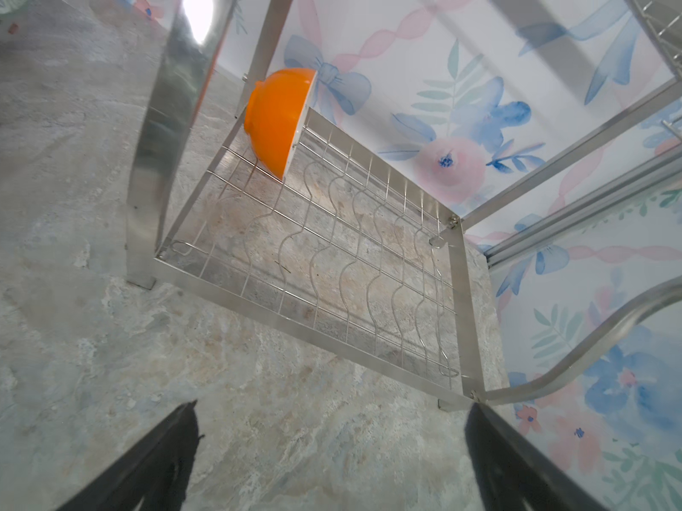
Query: Tell me the distance from the camera to the orange bowl located at x=275, y=124.
Result: 28.2 centimetres.
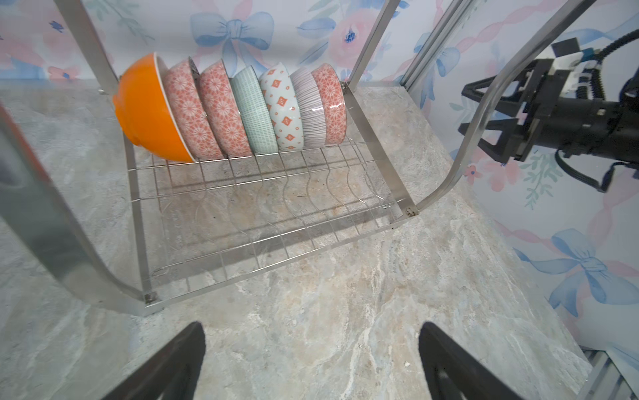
Query: Tell me the distance from the camera to the spot at x=148, y=50.
Result: 37.4 centimetres.
